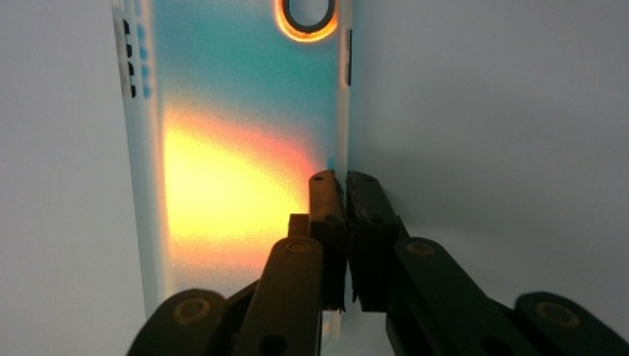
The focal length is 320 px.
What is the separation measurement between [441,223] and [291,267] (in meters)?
0.066

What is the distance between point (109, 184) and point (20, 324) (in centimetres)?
11.0

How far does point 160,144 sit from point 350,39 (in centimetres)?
6.8

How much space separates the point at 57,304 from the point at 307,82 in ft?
0.575

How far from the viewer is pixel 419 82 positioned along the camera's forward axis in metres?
0.101

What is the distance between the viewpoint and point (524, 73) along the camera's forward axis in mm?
93

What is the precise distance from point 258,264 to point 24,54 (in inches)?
5.23

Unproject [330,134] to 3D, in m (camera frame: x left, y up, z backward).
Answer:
(-0.005, 0.013, -0.094)

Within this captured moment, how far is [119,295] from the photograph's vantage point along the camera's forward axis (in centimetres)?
15.2

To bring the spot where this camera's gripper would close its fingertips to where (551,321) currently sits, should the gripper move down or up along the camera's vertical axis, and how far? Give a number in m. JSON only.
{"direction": "down", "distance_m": 0.016}

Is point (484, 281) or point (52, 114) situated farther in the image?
point (52, 114)

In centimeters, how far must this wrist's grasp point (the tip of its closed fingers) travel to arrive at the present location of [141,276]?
10.2

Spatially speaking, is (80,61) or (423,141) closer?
(423,141)

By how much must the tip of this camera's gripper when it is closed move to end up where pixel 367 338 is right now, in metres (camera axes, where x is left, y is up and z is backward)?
(-0.011, -0.053, -0.005)

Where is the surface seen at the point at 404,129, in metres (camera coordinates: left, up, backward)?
(-0.029, 0.015, -0.105)

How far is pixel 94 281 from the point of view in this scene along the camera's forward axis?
154mm

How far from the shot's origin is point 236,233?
10.9 cm

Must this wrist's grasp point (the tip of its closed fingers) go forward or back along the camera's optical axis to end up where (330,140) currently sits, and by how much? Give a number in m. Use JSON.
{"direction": "back", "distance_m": 0.018}

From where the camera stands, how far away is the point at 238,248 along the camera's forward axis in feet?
0.367

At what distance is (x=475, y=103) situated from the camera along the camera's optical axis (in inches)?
3.87

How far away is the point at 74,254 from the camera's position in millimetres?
153

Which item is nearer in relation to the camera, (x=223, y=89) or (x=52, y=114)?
(x=223, y=89)

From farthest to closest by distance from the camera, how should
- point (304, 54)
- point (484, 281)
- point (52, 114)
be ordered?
point (52, 114) → point (484, 281) → point (304, 54)

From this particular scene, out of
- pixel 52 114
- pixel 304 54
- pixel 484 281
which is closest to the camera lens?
pixel 304 54

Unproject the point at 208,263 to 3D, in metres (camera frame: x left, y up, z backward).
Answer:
(0.038, -0.031, -0.117)

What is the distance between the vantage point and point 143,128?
106mm

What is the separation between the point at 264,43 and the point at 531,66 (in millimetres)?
77
